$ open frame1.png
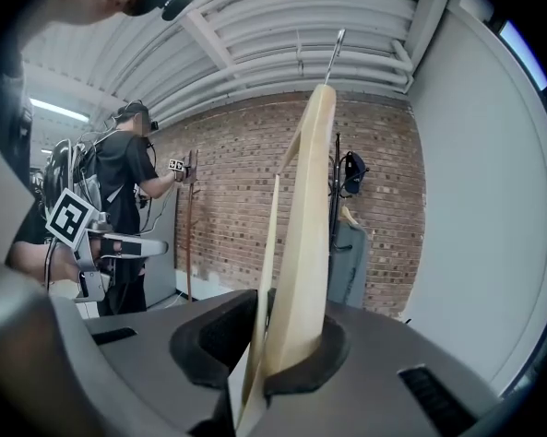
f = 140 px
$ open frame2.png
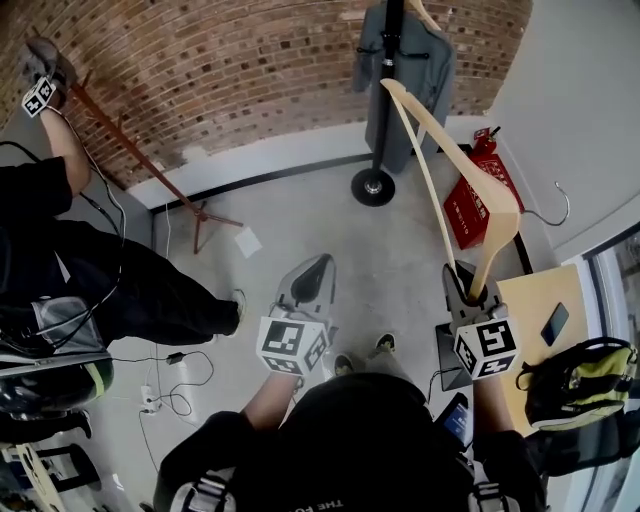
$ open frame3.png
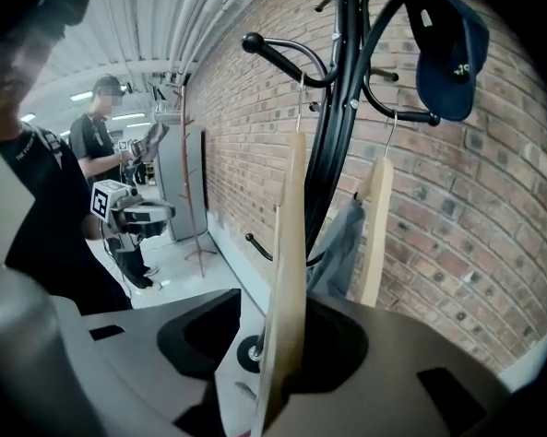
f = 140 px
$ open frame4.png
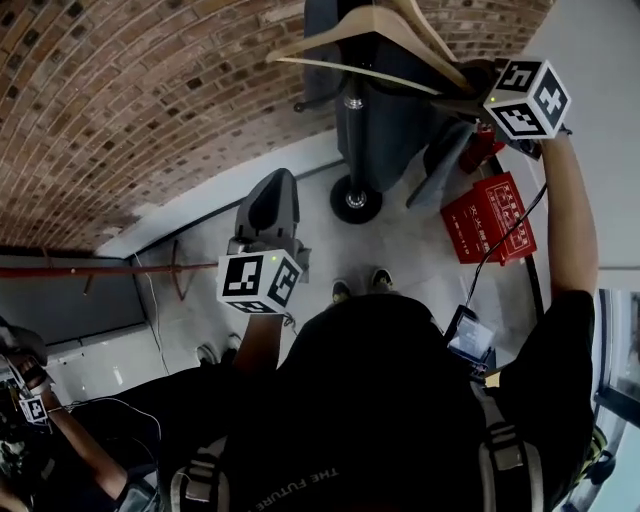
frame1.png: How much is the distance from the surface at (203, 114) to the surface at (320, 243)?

Straight line: 2.24 metres.

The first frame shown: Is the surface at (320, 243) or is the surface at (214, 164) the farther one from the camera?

The surface at (214, 164) is deeper.

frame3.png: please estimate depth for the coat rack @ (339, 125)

Close to 0.15 metres.

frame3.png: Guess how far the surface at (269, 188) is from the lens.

Roughly 0.75 metres.

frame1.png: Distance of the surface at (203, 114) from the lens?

Around 1.50 metres.

